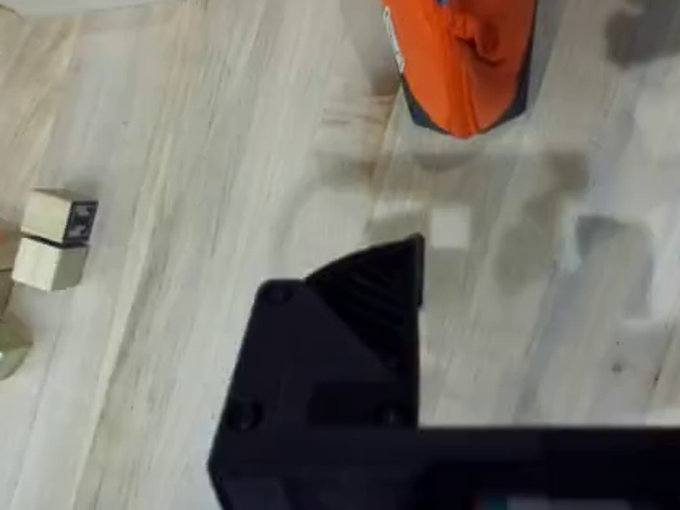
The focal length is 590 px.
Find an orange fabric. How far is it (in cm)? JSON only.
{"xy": [463, 39], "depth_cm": 31.2}
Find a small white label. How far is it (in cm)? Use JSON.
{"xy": [399, 55], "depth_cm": 36.4}
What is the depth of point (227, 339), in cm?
41.8
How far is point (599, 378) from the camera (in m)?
0.405
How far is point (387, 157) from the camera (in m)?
0.406
